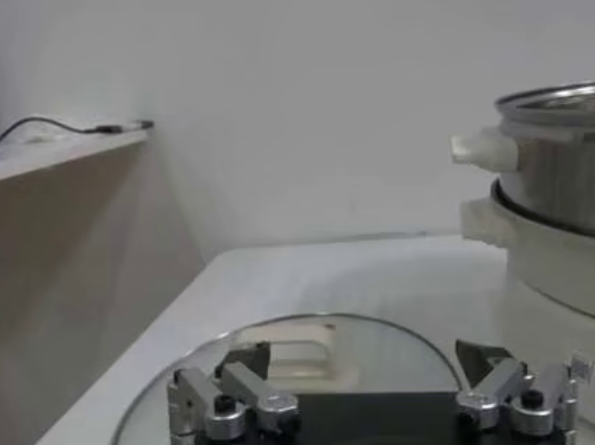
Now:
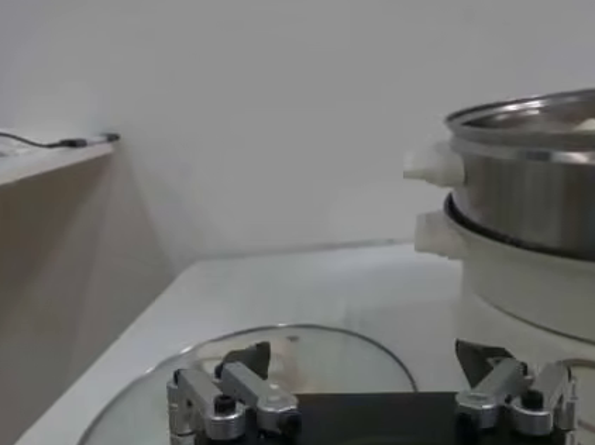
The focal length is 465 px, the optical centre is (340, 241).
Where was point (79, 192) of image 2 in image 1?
[113, 178]
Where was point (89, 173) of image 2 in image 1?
[122, 161]
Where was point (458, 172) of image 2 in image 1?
[512, 156]
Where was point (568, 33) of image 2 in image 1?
out of view
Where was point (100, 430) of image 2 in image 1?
[139, 411]
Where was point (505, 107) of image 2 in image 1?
[559, 93]
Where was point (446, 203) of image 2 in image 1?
[493, 190]
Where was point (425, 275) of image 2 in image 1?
[459, 266]
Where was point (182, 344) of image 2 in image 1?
[219, 329]
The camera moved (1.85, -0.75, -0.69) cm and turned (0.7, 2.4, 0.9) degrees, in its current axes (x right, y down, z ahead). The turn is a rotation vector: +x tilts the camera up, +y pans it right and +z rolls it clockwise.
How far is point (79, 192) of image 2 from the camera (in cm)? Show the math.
In image 1: (113, 178)
Lens distortion: small
Corrected for the turn = (113, 178) rotated by (-0.7, -2.4, -0.9) degrees = (88, 186)
Parallax in x = 88 - 79 = 9 px, too small to triangulate
Depth ≈ 76.1 cm
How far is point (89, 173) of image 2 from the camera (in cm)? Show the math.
In image 1: (122, 161)
Lens distortion: small
Corrected for the turn = (122, 161) rotated by (-0.7, -2.4, -0.9) degrees = (97, 169)
Parallax in x = 97 - 89 = 8 px, too small to triangulate
Depth ≈ 74.8 cm
